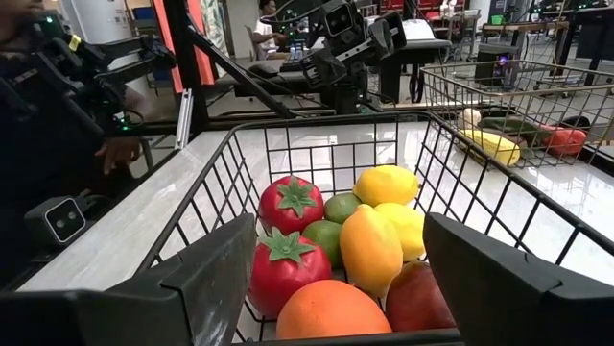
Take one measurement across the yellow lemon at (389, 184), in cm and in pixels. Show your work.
Actual span ≈ 7.0 cm
Endpoints: (354, 187), (417, 183)
Span in the image = √((417 - 354)² + (187 - 183)²) = 63 px
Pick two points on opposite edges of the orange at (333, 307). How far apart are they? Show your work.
Actual span ≈ 6.2 cm
Endpoints: (281, 311), (377, 305)
Span in the image = √((377 - 281)² + (311 - 305)²) = 96 px
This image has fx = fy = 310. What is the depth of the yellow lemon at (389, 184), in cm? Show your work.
Distance from the camera = focal length × actual span / span in the image = 310 × 7.0 / 63 = 34.4 cm
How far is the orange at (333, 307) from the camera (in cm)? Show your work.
Distance from the camera = focal length × actual span / span in the image = 310 × 6.2 / 96 = 20.0 cm
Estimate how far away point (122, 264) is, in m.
0.34
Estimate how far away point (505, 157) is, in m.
0.47
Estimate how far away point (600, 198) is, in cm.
38.9
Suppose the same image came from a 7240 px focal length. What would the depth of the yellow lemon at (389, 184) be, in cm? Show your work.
Distance from the camera = focal length × actual span / span in the image = 7240 × 7.0 / 63 = 804.4 cm
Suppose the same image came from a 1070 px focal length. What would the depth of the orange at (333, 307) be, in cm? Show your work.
Distance from the camera = focal length × actual span / span in the image = 1070 × 6.2 / 96 = 69.1 cm
